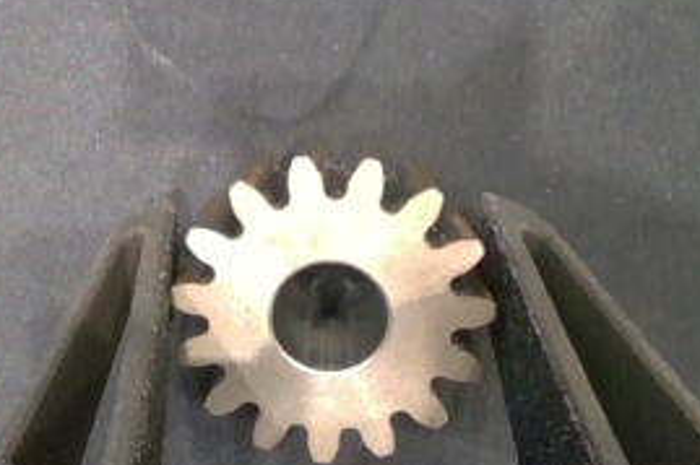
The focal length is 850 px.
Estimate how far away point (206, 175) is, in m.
0.130
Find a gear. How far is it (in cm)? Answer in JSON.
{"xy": [329, 305], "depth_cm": 12.3}
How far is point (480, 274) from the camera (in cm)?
11.8
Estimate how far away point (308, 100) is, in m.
0.125
